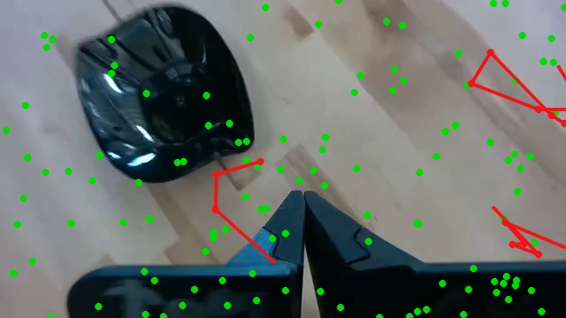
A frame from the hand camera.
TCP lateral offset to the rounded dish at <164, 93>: left 69 millimetres
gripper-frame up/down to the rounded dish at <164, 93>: up 35 millimetres
